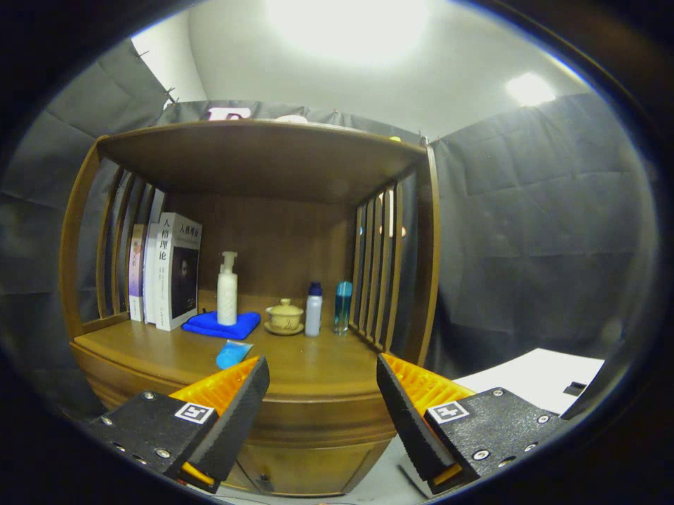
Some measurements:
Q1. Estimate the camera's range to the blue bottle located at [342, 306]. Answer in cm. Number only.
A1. 52.5

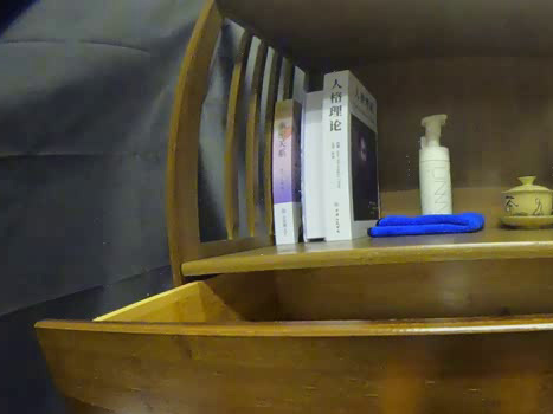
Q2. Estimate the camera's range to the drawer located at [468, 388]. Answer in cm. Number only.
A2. 10.9

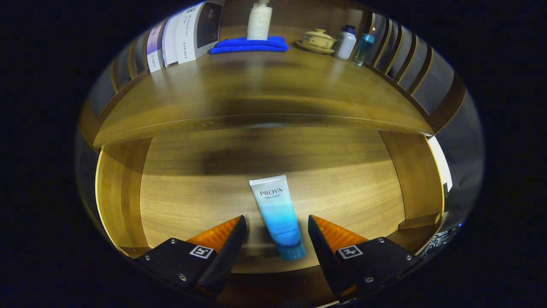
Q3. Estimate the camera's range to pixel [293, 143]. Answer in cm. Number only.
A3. 21.8

